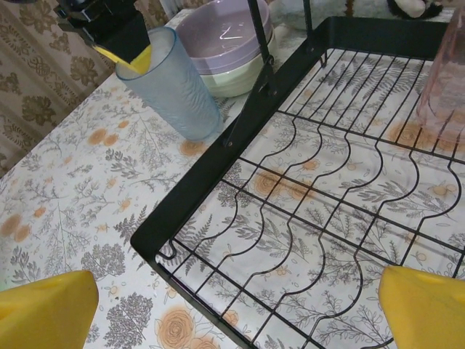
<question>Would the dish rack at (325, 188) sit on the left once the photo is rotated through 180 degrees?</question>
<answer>yes</answer>
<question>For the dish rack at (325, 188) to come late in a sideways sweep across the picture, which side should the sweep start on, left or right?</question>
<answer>left</answer>
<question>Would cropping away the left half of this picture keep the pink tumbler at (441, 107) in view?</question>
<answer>yes</answer>
